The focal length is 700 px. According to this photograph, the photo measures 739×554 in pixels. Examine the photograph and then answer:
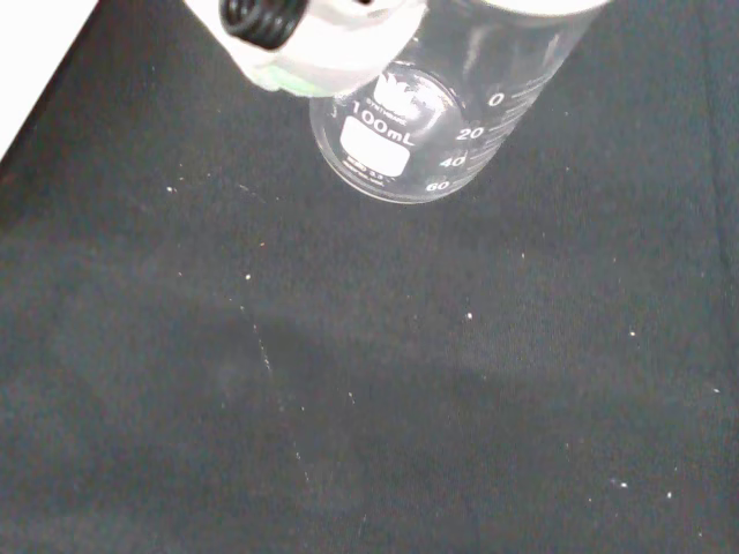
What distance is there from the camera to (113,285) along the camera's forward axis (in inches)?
9.12

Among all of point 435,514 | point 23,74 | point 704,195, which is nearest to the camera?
point 435,514

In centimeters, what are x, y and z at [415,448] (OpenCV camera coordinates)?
(1.3, 5.4, 22.2)

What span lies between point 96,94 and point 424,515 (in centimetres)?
19.2

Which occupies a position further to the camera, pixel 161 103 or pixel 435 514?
pixel 161 103

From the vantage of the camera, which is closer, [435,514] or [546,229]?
[435,514]

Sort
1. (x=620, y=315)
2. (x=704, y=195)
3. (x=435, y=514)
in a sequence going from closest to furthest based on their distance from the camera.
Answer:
(x=435, y=514)
(x=620, y=315)
(x=704, y=195)

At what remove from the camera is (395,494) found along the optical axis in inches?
8.44

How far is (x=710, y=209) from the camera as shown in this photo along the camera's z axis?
28.6cm

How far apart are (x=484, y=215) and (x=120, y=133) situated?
13.8 centimetres

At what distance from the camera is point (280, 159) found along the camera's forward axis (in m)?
0.27

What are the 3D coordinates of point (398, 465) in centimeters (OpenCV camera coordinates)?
(0.8, 5.8, 21.9)

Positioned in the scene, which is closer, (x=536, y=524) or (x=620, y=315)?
(x=536, y=524)

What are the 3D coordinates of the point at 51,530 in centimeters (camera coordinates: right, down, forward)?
(-8.8, 6.9, 19.5)

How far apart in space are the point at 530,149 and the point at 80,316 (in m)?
0.18

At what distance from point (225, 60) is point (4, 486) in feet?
0.57

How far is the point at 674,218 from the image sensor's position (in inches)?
11.05

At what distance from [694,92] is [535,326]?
0.15 metres

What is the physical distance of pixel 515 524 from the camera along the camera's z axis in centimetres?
21.6

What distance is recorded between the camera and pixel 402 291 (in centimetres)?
24.7

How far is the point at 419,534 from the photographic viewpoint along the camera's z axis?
8.28 inches

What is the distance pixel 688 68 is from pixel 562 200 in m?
0.11

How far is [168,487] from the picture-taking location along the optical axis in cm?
20.5
